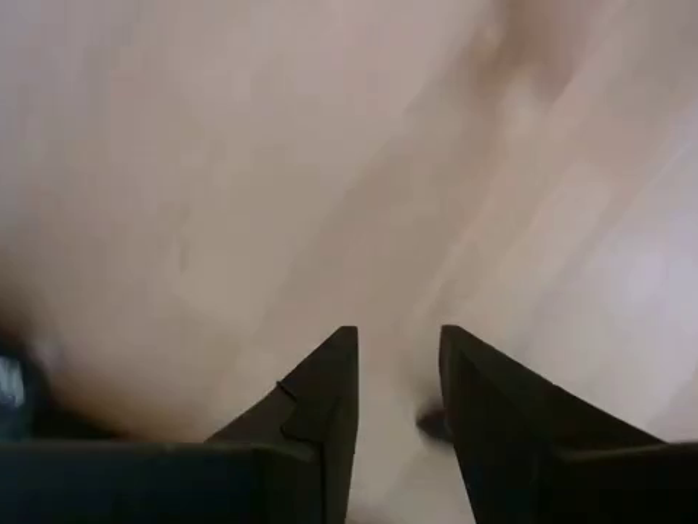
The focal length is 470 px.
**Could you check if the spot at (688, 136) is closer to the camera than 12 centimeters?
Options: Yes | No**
No

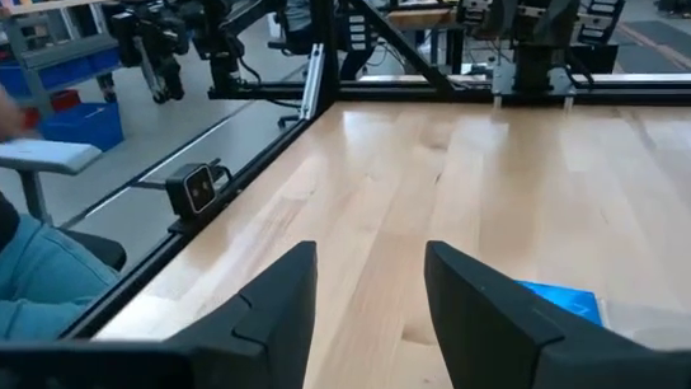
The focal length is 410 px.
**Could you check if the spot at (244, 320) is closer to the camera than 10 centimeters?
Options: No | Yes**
Yes

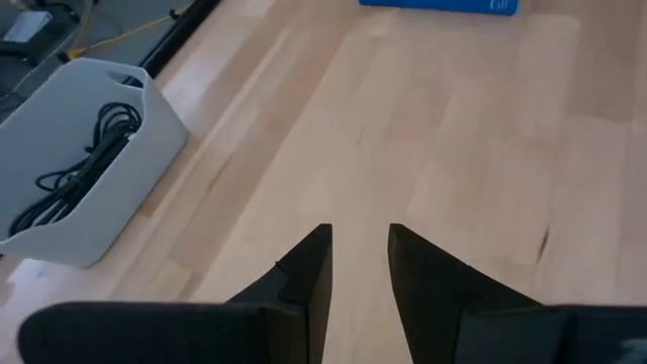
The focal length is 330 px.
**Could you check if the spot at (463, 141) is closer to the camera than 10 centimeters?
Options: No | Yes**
No

